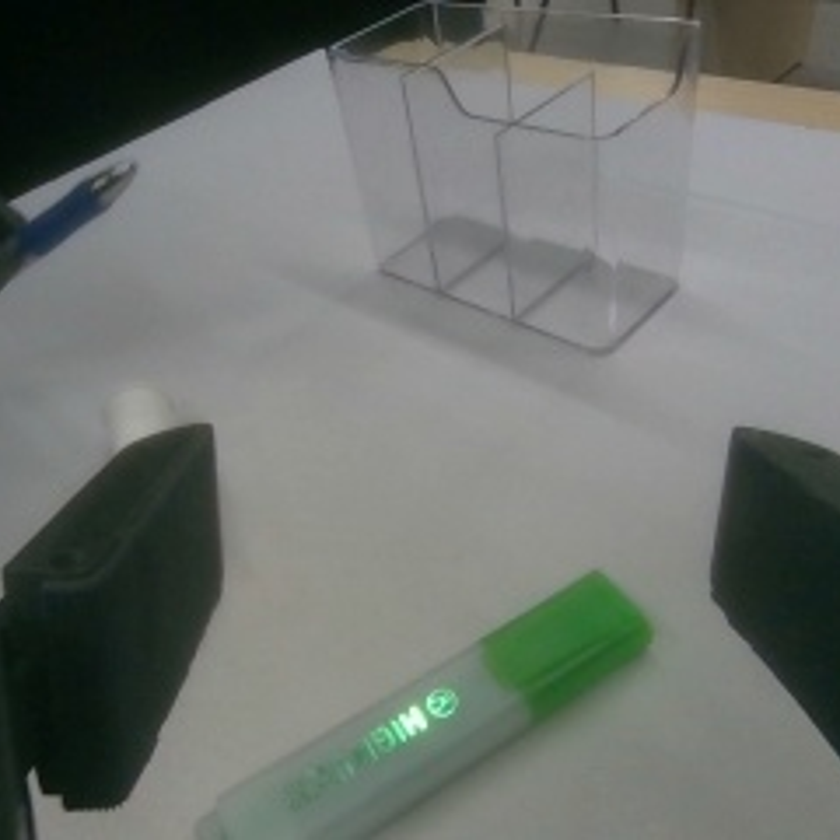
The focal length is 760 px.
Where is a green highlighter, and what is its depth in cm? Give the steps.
Location: (407, 743)
Edges: (400, 691), (451, 775)
Span in pixels = √((451 − 400)² + (775 − 691)²) = 98 px
Actual span ≈ 2.2 cm
Depth = focal length × actual span / span in pixels = 760 × 2.2 / 98 = 17.1 cm
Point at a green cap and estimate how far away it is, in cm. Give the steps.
Location: (582, 635)
Edges: (504, 685), (629, 601)
Span in pixels = √((629 − 504)² + (685 − 601)²) = 151 px
Actual span ≈ 4.0 cm
Depth = focal length × actual span / span in pixels = 760 × 4.0 / 151 = 20.1 cm
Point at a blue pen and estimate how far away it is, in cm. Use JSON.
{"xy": [96, 190], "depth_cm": 25.1}
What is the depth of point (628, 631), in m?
0.19
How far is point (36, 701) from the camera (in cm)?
6.6
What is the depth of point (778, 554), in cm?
8.7
